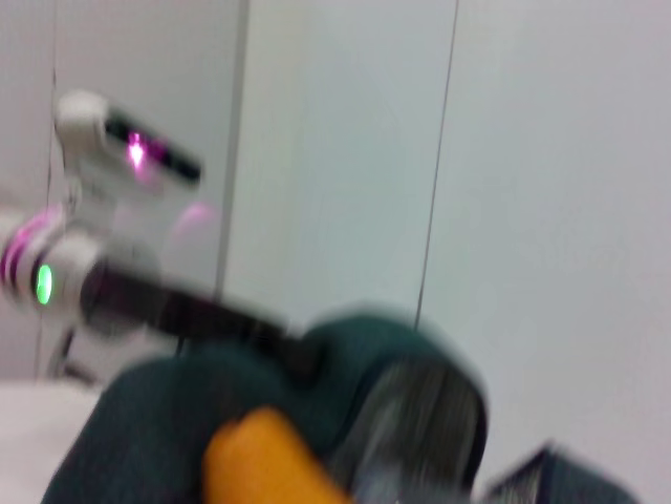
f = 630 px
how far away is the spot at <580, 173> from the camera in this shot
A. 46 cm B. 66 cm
A.

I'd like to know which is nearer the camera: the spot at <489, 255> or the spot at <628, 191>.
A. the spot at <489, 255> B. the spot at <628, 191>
B.

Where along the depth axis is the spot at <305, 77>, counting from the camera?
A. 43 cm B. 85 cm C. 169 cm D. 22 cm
B.

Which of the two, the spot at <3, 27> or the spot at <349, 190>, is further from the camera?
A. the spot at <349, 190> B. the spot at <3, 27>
B.

